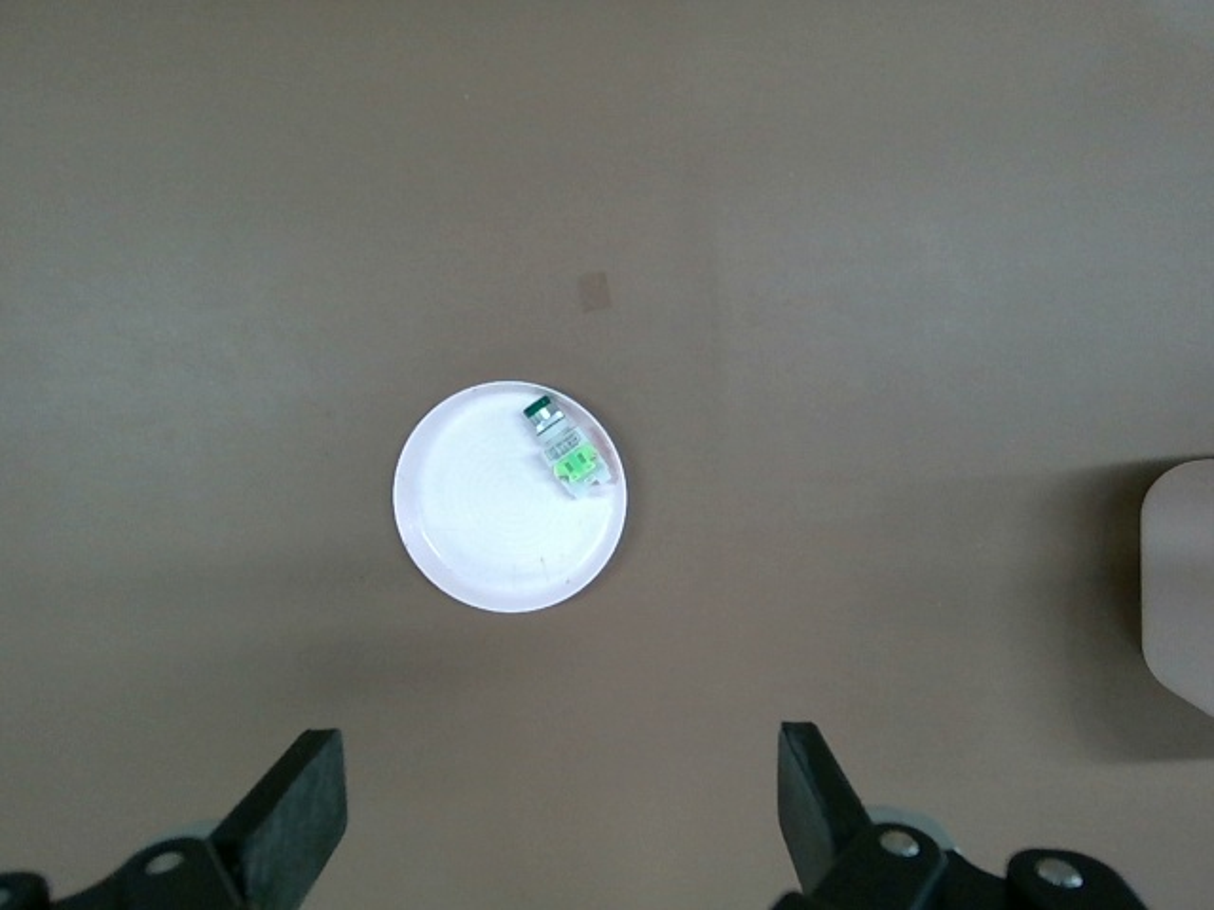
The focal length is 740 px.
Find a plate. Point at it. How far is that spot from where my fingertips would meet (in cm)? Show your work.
Where the fingertips would meet: pixel (567, 740), depth ≈ 16.4 cm
Plate: pixel (490, 526), depth ≈ 59.9 cm
Forward = object depth - fingertip depth = 59.9 - 16.4 = 43.5 cm
Right of the fingertips ≈ -9.0 cm
Down from the fingertips ≈ -1.1 cm
Straight-line distance = √(forward² + right² + down²) = √(43.5² + (-9.0)² + (-1.1)²) = 44.4 cm
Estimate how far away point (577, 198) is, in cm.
58.3
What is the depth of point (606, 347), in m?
0.591
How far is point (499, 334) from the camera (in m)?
0.590
